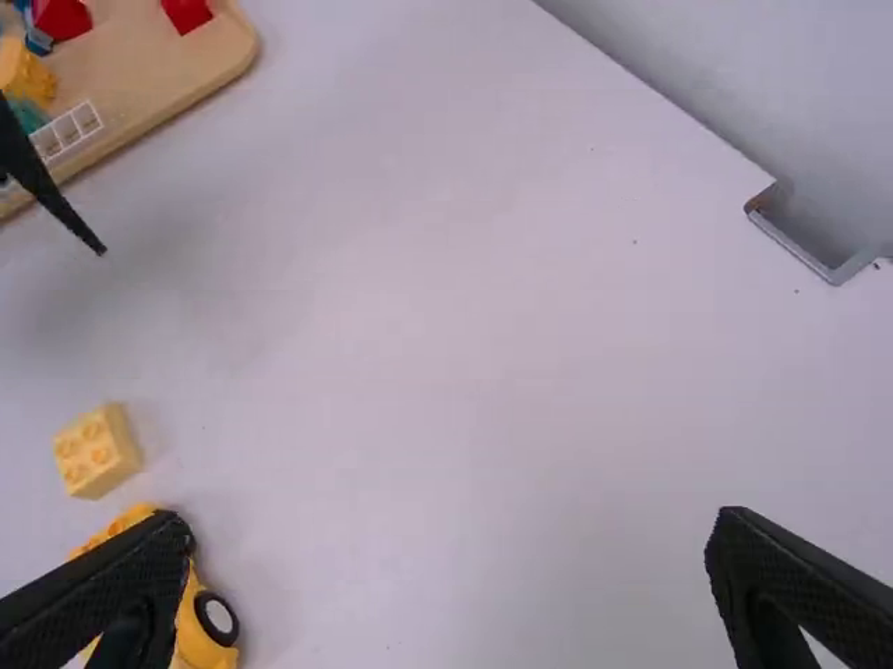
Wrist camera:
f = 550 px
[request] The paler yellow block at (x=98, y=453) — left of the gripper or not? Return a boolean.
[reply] True
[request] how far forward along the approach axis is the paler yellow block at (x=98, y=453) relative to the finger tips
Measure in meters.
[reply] Something like 0.162 meters.
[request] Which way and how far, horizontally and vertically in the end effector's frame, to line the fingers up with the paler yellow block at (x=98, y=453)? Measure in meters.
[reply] Move the gripper 0.187 meters to the left and 0.107 meters down.
